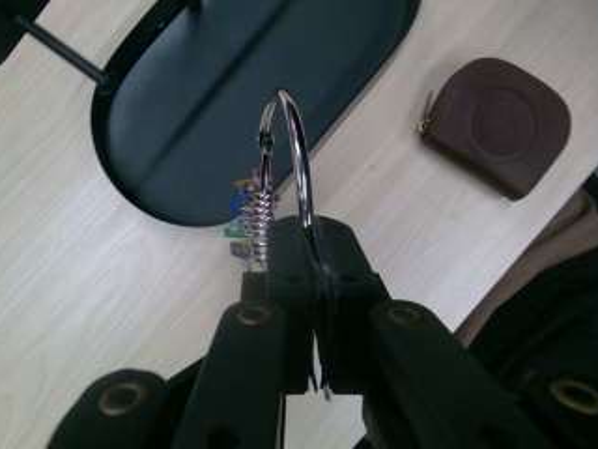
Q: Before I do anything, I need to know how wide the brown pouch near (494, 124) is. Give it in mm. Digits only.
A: 105
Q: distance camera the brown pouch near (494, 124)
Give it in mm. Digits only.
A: 316
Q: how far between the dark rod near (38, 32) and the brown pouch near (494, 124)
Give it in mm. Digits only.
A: 312
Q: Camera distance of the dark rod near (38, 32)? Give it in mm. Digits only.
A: 143
